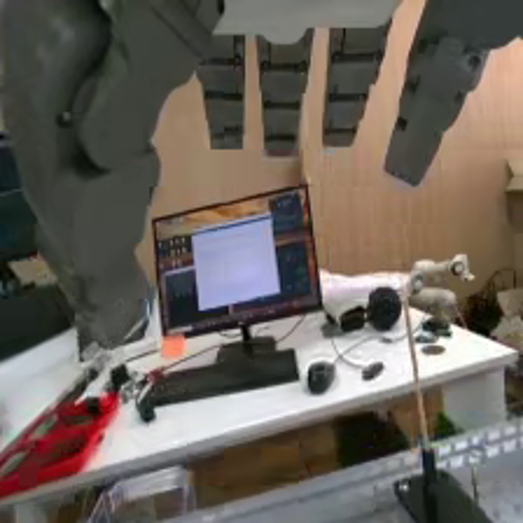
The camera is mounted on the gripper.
Tell me the distance from the viewpoint to the monitor seen at (253,260). (Unit: cm) Leave out the unit.
Answer:
105.8
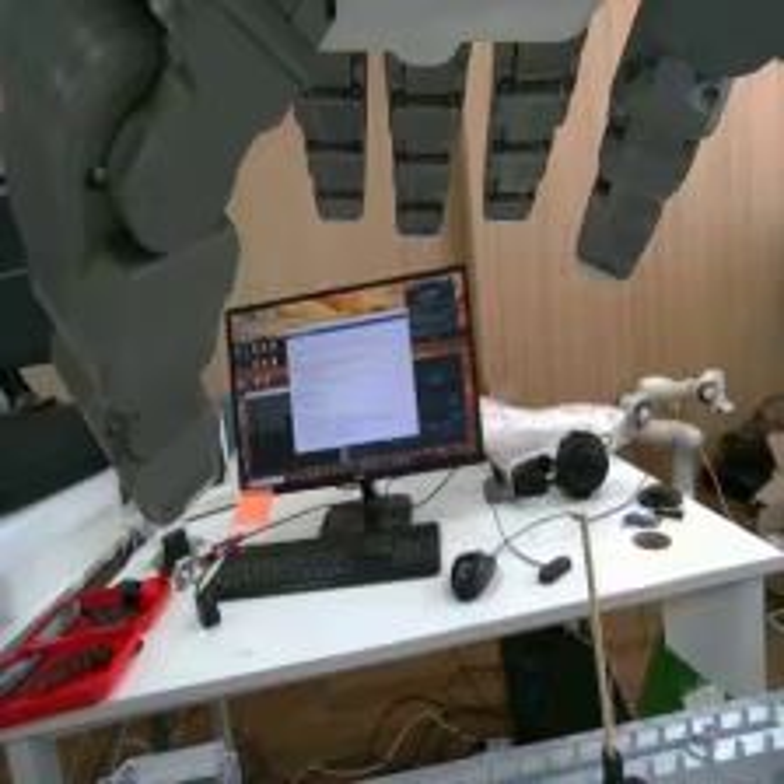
Tell me the distance from the viewpoint to the monitor seen at (372,383). (Unit: cm) Leave out the unit.
Answer:
103.1
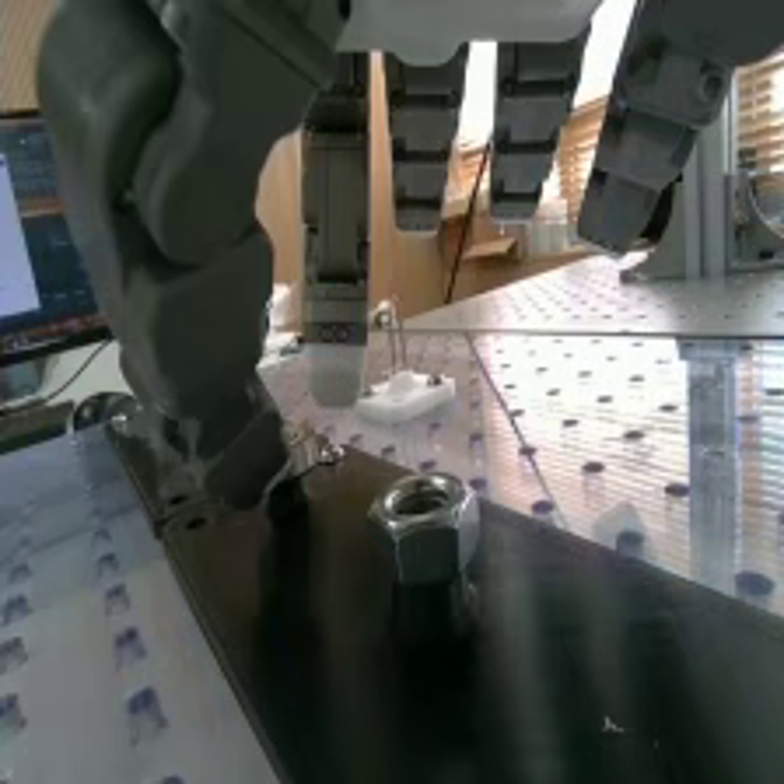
Tell me the distance from the viewpoint to the nut. (Unit: cm) Leave out the unit.
Answer:
8.2
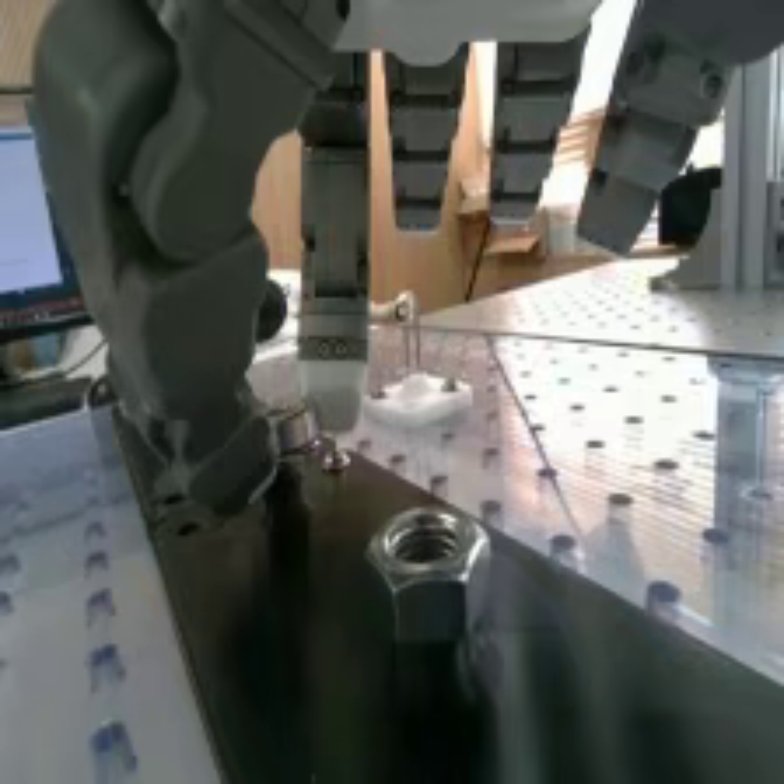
Tell me the distance from the viewpoint to the nut. (Unit: cm) Leave out the unit.
Answer:
7.2
